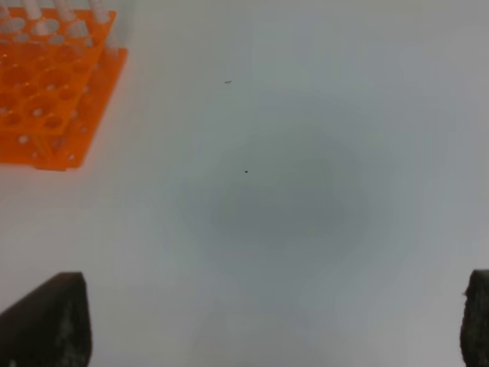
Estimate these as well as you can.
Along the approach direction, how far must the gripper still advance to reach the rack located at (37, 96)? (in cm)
32.9
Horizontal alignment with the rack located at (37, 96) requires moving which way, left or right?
left
